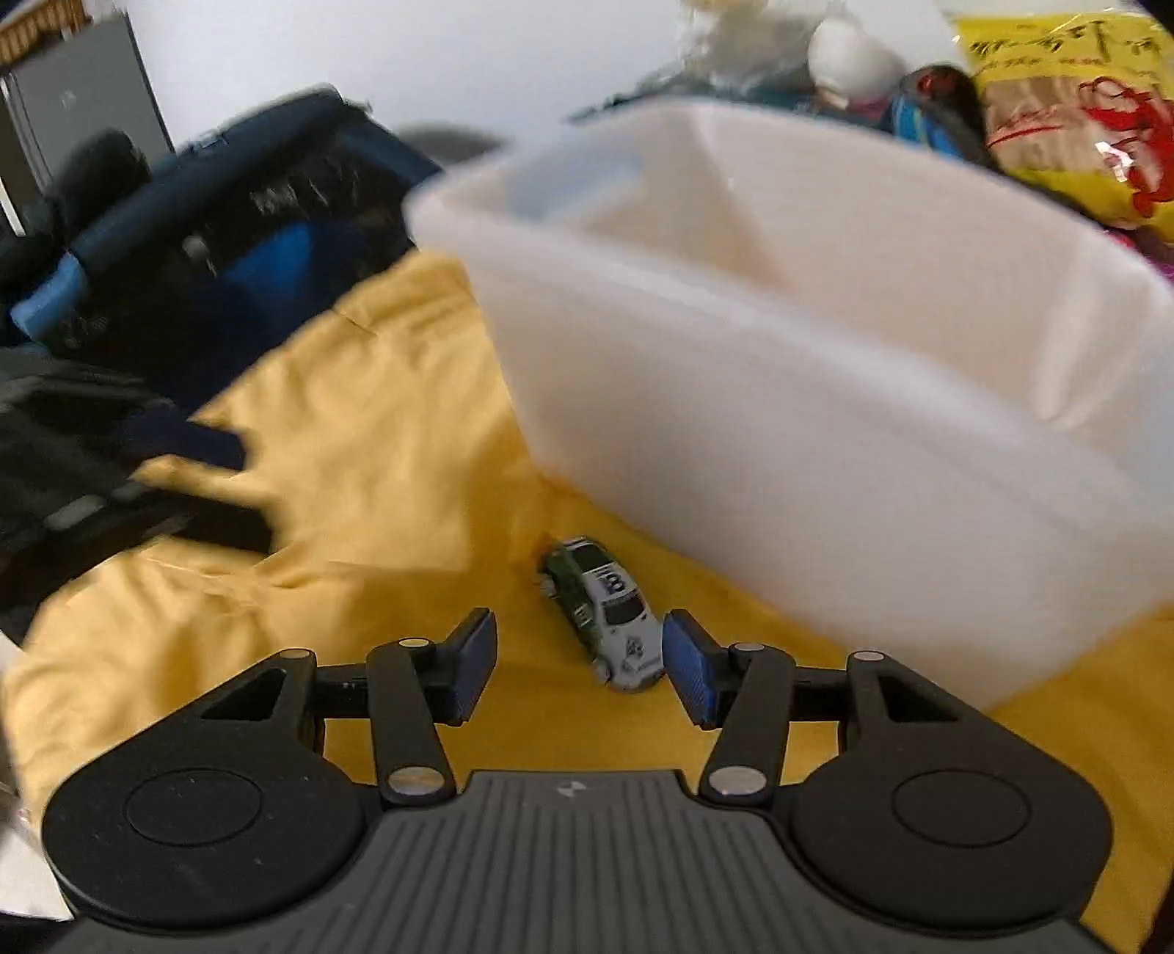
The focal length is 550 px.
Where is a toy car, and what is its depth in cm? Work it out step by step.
Pixel: (596, 594)
Edge pixels: (576, 631), (638, 591)
Size in the image = √((638 - 576)² + (631 - 591)²) = 74 px
Actual size ≈ 2.7 cm
Depth = focal length × actual size / size in the image = 550 × 2.7 / 74 = 20.1 cm
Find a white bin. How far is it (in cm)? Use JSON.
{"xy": [858, 372], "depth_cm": 9.6}
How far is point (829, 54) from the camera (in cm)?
35.5
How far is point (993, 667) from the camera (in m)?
0.136
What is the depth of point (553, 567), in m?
0.206
